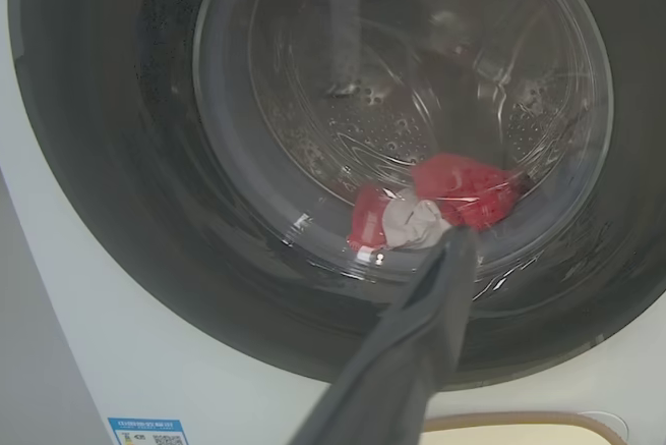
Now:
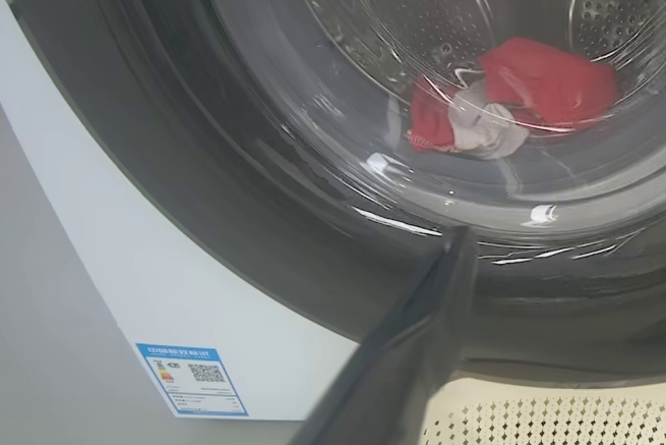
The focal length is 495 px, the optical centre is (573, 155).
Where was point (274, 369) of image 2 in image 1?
[232, 436]
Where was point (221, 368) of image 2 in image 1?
[182, 438]
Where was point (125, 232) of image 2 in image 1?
[112, 318]
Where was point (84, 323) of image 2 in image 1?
[47, 403]
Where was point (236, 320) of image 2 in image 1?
[202, 392]
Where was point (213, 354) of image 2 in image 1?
[176, 425]
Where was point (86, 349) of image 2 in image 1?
[49, 428]
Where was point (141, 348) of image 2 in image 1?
[112, 422]
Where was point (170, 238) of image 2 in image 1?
[151, 322]
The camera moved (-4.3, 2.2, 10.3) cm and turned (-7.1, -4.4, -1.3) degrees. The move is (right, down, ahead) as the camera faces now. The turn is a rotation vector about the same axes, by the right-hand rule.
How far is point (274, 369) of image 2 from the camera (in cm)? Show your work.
Same point in image 1: (232, 436)
Lens distortion: too large to triangulate
Depth by eye ≈ 41.9 cm
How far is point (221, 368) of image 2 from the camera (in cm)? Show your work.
Same point in image 1: (182, 438)
Lens distortion: too large to triangulate
Depth by eye ≈ 41.5 cm
